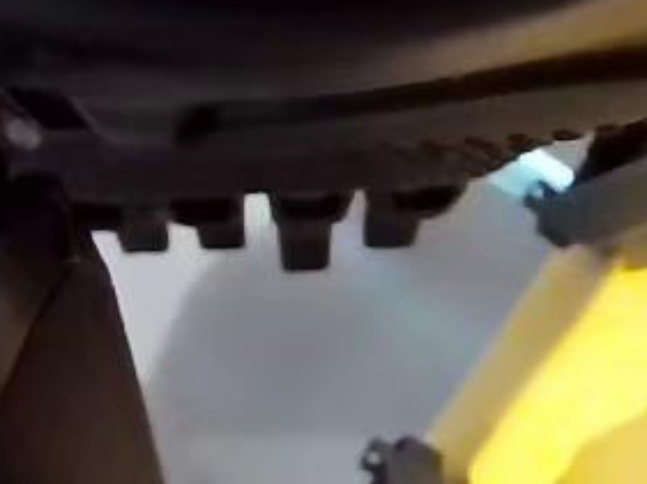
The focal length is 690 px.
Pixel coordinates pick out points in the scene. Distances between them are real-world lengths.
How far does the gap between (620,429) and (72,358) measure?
0.114 m

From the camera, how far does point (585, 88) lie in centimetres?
7.4

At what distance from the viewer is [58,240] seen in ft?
0.211

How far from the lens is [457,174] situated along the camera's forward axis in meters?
0.091

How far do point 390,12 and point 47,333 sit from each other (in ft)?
0.130

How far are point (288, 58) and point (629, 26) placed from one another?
29mm

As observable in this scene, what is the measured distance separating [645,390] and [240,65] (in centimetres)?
11.5

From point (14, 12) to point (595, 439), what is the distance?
112 mm

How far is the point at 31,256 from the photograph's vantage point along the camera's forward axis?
60 millimetres

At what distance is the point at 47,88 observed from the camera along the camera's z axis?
0.058 meters

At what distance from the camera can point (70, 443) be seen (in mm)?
59

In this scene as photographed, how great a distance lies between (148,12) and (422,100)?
1.19 inches

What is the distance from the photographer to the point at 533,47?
6.5cm

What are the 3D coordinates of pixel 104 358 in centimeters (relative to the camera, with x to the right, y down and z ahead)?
(-2.1, 1.2, 6.5)

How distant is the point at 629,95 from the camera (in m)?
0.077

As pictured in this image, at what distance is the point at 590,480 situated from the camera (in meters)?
0.121

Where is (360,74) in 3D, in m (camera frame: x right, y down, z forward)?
(0.003, -0.014, 0.062)

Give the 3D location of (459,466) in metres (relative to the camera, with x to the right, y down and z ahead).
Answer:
(0.022, 0.037, 0.117)
